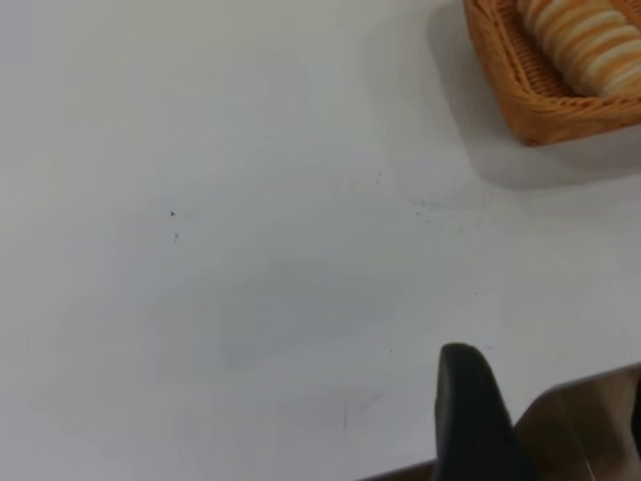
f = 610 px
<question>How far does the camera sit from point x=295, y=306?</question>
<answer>44.8 cm</answer>
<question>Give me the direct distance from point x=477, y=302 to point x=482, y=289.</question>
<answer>1.1 cm</answer>
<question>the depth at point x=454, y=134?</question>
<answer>50.2 cm</answer>
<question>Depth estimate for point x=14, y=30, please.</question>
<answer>58.1 cm</answer>
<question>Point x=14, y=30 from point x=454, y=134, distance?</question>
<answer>42.0 cm</answer>
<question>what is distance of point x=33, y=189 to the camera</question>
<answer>50.5 cm</answer>
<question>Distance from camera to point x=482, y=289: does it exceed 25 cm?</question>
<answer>Yes</answer>
